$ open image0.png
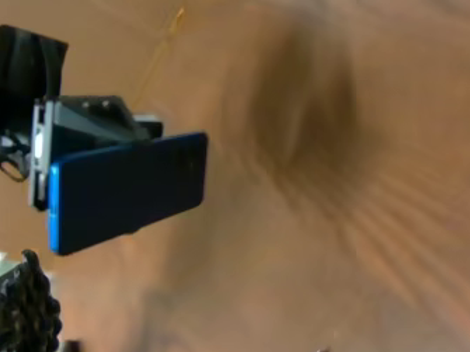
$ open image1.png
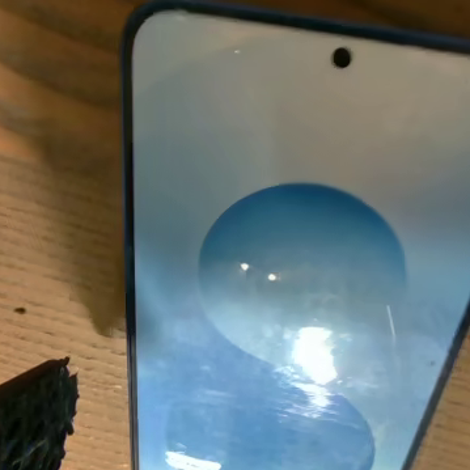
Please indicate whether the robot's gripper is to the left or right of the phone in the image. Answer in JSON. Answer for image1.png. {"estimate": "left"}
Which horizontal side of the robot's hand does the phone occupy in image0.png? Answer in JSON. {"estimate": "left"}
